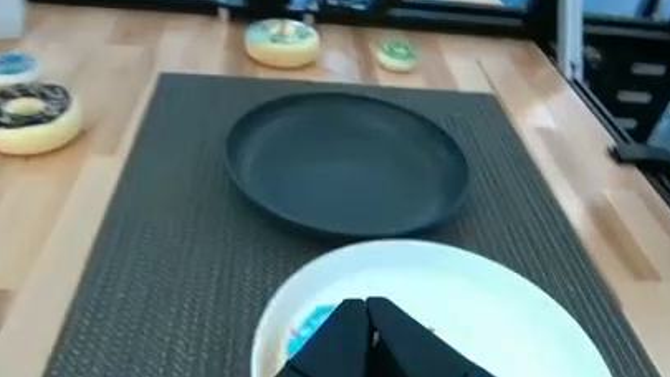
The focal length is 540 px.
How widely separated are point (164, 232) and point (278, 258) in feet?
0.275

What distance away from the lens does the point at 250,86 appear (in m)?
0.559

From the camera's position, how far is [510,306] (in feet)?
1.098

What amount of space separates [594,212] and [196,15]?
525 mm

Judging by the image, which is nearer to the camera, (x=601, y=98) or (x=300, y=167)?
(x=300, y=167)

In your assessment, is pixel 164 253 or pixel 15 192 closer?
pixel 164 253

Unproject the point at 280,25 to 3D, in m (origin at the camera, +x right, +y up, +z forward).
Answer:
(-0.063, 0.184, 0.625)

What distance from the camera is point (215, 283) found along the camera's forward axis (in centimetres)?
34.0

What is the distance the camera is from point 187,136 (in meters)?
0.472

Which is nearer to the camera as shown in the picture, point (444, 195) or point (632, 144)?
point (444, 195)

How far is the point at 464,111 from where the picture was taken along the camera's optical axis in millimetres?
566

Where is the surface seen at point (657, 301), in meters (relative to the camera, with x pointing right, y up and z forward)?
(0.225, -0.080, 0.374)

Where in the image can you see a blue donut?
(315, 326)

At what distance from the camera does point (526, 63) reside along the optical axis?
0.692 metres

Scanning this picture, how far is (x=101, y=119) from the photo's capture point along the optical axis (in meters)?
0.480

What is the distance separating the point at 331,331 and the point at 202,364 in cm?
23.0

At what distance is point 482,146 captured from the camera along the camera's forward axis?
514mm

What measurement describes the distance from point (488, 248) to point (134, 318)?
0.823 ft
